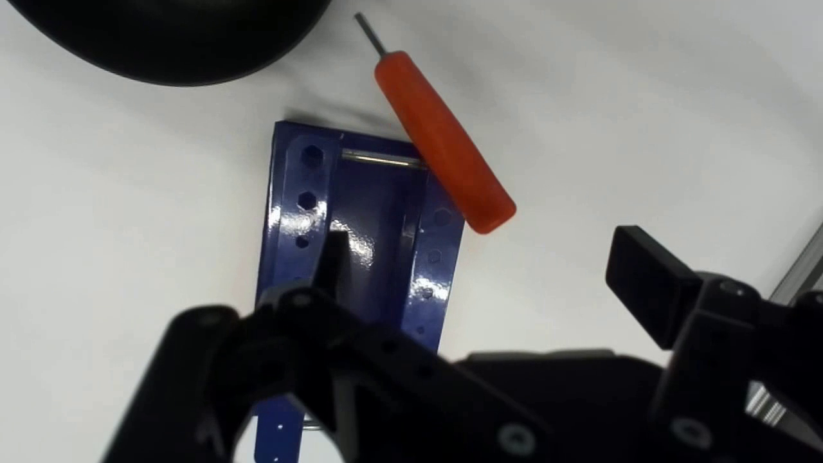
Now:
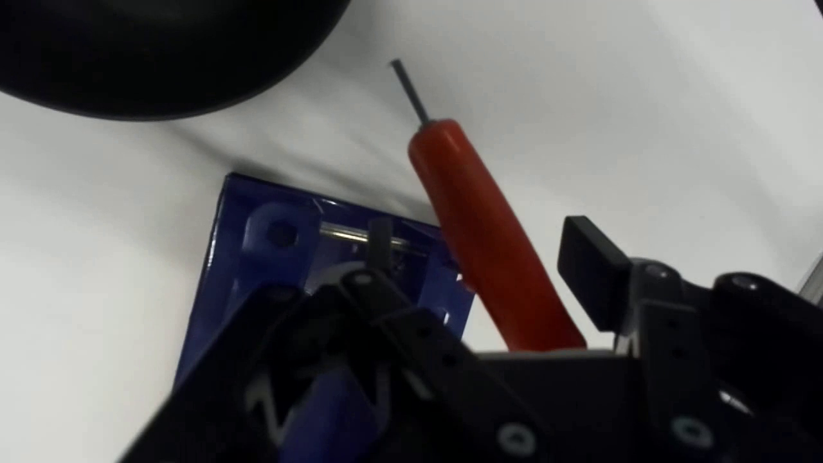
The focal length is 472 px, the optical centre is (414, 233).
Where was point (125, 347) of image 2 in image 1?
[223, 264]
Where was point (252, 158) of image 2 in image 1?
[297, 106]
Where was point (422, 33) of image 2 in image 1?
out of view
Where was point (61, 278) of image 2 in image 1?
[172, 214]
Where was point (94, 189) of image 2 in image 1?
[185, 144]
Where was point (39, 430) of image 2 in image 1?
hidden
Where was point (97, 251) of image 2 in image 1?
[194, 192]
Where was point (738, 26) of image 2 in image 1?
out of view
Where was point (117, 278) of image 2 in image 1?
[210, 211]
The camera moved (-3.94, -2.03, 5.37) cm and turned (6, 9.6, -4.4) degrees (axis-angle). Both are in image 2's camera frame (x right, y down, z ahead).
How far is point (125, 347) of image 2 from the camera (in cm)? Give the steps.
In image 1: (223, 264)
Lens distortion: small
Without the rotation = (223, 264) rotated by (-6, -9.6, 4.4) degrees = (116, 300)
Shift in y = 300 − 347 = -47 px
Pixels from centre = 300 − 233 = 67 px
Depth = (focal length × move down − pixels from centre × move ahead) ÷ shift = (472 × (-2.03) − 67 × 5.37) ÷ (-47) = (-958.16 − 359.79) ÷ (-47) = -1317.95 ÷ (-47) = 28.0 cm
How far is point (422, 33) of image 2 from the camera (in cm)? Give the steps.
In image 1: out of view, so can't triangulate
Estimated depth ≈ 29.5 cm
